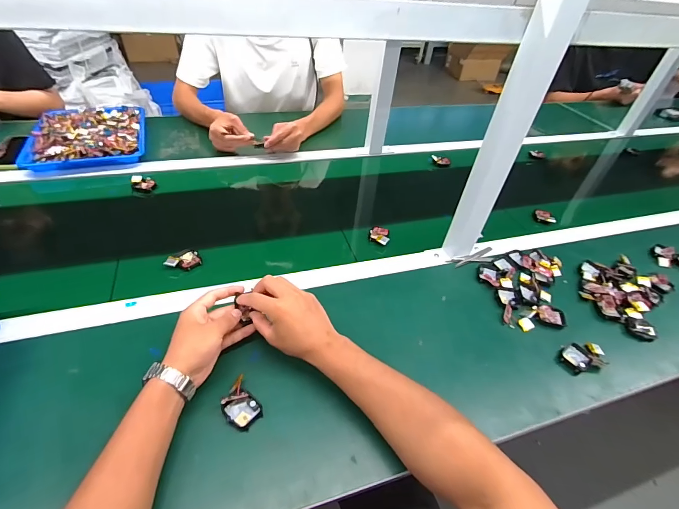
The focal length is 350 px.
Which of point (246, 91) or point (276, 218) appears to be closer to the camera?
point (246, 91)

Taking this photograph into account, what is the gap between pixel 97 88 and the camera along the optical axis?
1379mm

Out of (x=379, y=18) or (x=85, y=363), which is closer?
(x=379, y=18)

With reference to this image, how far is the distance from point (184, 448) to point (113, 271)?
33.6cm

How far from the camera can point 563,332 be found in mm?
549

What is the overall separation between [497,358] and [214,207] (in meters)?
1.144

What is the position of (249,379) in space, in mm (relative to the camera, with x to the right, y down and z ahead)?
(-119, 165, 457)

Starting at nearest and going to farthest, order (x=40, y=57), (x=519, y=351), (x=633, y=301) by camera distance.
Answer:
(x=519, y=351) → (x=633, y=301) → (x=40, y=57)

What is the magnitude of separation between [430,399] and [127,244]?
1278mm

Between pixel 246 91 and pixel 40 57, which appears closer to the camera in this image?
pixel 246 91

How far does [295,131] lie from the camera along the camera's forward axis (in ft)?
2.841

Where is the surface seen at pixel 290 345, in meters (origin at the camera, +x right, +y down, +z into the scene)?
(-0.061, 0.113, 0.432)

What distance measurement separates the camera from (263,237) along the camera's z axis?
1.358 m

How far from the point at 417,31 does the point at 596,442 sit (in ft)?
4.636

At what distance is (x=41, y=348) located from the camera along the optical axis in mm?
451

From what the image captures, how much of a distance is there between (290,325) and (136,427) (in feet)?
0.609

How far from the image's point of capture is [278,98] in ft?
3.492

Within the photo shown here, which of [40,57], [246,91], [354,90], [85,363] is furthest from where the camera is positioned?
[354,90]

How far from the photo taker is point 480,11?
410 mm

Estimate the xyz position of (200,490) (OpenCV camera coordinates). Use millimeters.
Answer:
(-147, 251, 368)

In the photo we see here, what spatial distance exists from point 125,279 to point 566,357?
0.704 meters

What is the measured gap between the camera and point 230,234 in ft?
4.581

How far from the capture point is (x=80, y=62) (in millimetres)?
1361
